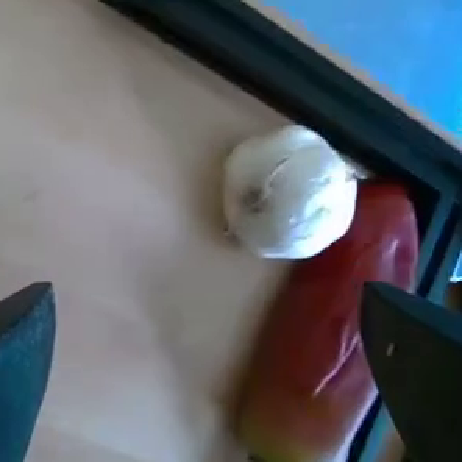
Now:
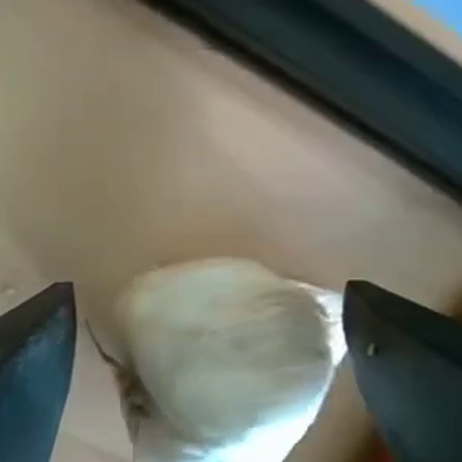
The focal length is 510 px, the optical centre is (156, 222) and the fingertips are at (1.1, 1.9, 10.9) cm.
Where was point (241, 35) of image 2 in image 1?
[181, 29]
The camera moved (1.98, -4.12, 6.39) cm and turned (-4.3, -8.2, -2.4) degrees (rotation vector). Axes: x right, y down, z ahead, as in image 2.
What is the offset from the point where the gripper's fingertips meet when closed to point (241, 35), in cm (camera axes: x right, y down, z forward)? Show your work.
Match in image 1: (181, 29)
Lens distortion: small
Corrected for the turn = (181, 29) rotated by (4.3, 8.2, 2.4) degrees = (267, -18)
Shift in y = -18 - 35 = -53 px
Pixels from centre = -18 - 222 = -240 px
Depth = (focal length × move down - pixels from centre × move ahead) / shift = (510 × (-4.12) - (-240) × 6.39) / (-53) = (-2101.2 - (-1533.6)) / (-53) = -567.6 / (-53) = 10.7 cm
Right of the camera = (x - centre x) × depth / focal length = (241 - 156) × 10.7 / 510 = 1.8 cm
Down from the camera = (y - centre y) × depth / focal length = (35 - 222) × 10.7 / 510 = -3.9 cm
Offset = (right, down, depth) - fingertips = (1.8, -3.9, 10.7) - (1.1, 1.9, 10.9) = (0.7, -5.8, -0.2) cm
Is that point where the fingertips would close? no
